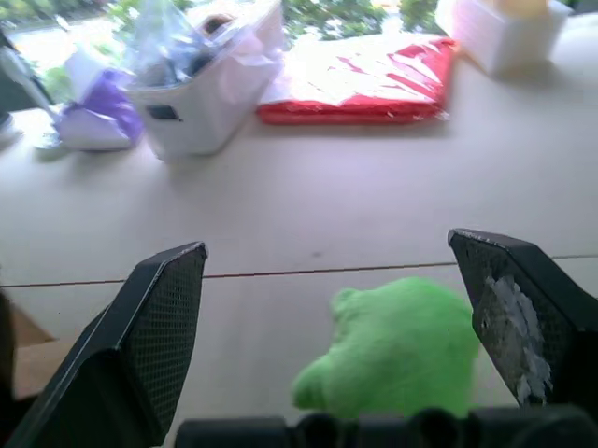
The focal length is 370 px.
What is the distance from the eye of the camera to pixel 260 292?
0.267 metres

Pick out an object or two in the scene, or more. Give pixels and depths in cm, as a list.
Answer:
- green toy [396, 351]: 16.9 cm

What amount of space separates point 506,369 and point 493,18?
415 mm

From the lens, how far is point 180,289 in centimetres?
8.4

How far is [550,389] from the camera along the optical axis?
0.204 ft

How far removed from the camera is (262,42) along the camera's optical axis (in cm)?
47.9

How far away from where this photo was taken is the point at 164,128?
39.4 centimetres

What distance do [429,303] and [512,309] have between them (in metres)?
0.122

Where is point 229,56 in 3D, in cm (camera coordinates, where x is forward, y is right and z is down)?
(40.7, -7.2, -18.8)

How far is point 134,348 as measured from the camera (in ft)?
0.204

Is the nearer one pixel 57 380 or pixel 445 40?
pixel 57 380

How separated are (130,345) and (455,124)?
0.376 metres

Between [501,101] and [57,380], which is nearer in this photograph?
[57,380]

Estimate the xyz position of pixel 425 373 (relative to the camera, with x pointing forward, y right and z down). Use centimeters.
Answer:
(16.5, 5.9, 6.7)

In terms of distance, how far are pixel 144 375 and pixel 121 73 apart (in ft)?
1.396

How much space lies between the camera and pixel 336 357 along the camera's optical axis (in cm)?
17.7

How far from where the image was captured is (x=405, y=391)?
16.2cm

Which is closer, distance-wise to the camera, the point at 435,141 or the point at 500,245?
the point at 500,245
